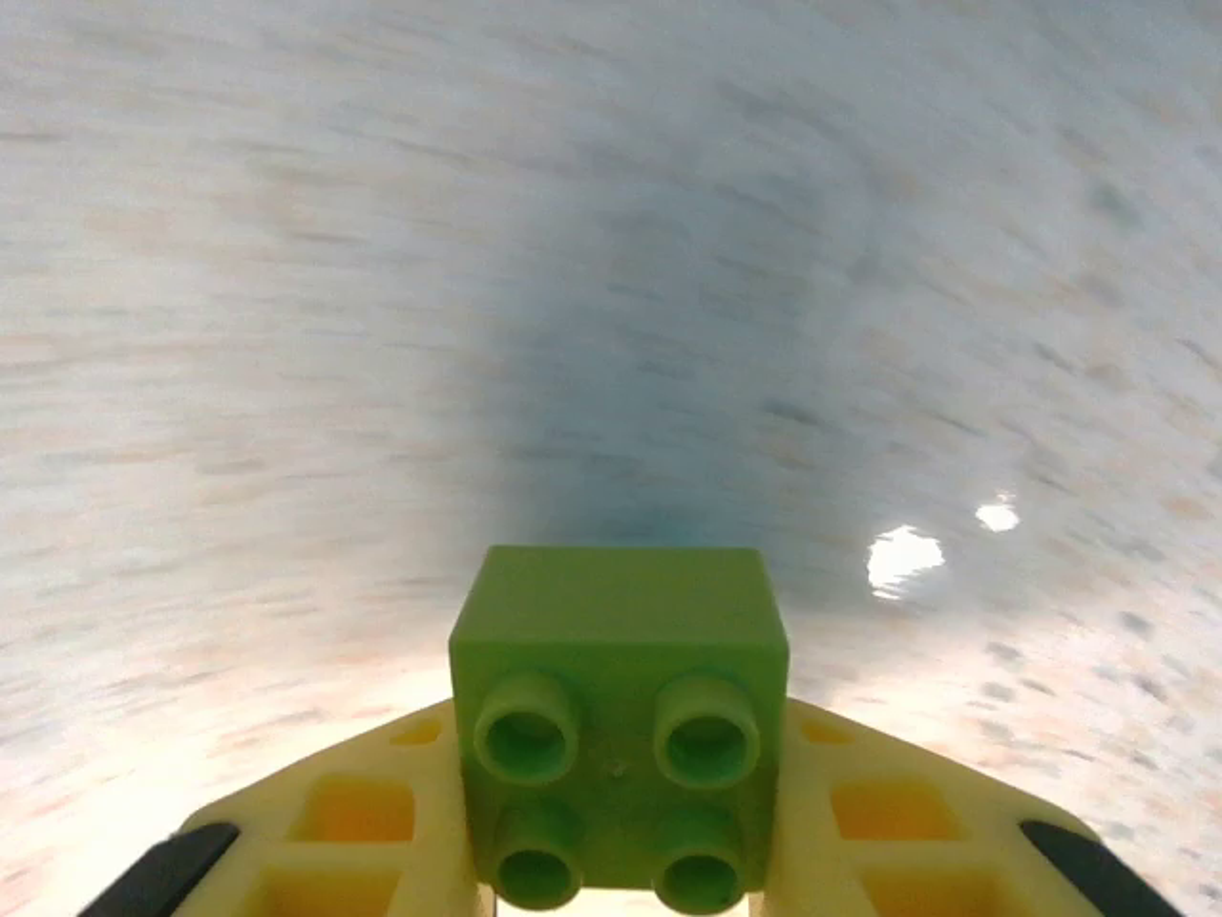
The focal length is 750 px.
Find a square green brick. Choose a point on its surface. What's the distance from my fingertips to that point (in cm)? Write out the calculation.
Where the fingertips would meet: at (624, 744), depth ≈ 9.3 cm
Square green brick: at (617, 673), depth ≈ 6.9 cm
Ahead = object depth - fingertip depth = 6.9 - 9.3 = -2.4 cm
Right of the fingertips ≈ -0.1 cm
Down from the fingertips ≈ -1.5 cm
Distance = √(ahead² + right² + down²) = √((-2.4)² + (-0.1)² + (-1.5)²) = 2.8 cm
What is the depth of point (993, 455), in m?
0.10
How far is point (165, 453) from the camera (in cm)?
11.5
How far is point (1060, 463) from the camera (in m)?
0.10
